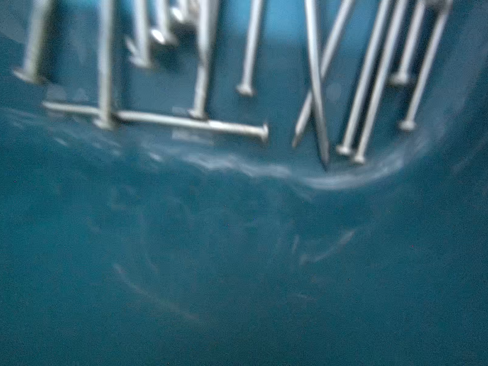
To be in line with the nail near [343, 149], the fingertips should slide 2.4cm to the right.
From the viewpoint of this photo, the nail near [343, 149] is 6.5cm away.
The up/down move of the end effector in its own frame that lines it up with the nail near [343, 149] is 6.9cm up.
